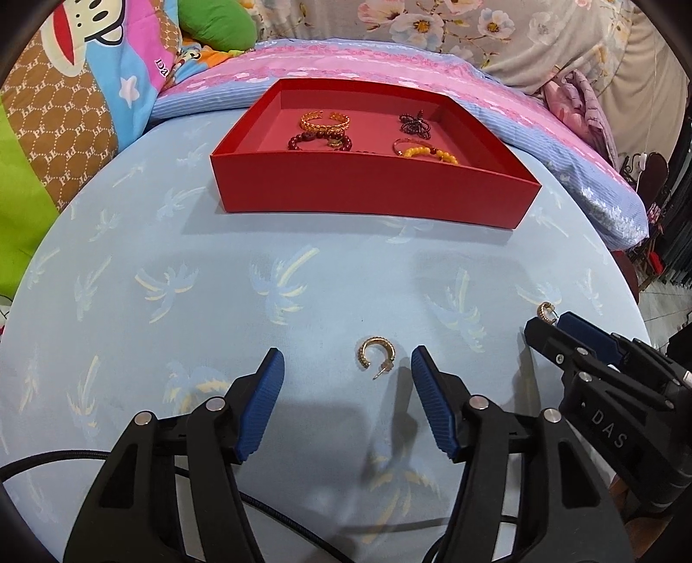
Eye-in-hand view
**Question:** Is the surface at (225,338) nearer than 4 inches to the camera or not? (yes/no)
**Answer:** No.

**Question:** Please determine whether the surface at (491,89) is closer to the camera than the surface at (164,218). (yes/no)
**Answer:** No.

**Question:** What distance is the surface at (217,390) from the camera at? Report lengths in inches. No need to be exact. Digits only.
**Answer:** 4

**Question:** which one is more distant the surface at (302,175) or the surface at (131,380)
**Answer:** surface at (302,175)

**Question:** Straight-line distance, the surface at (359,166) to the surface at (491,89)? Report lengths in inches. No need to be exact. Digits only.
**Answer:** 34

**Question:** depth of the surface at (359,166)
Report lengths in inches. No need to be exact. Digits only.
**Answer:** 6

**Question:** what is distance between the surface at (217,390) and the surface at (164,218)
Report lengths in inches. No need to be exact. Digits only.
**Answer:** 6

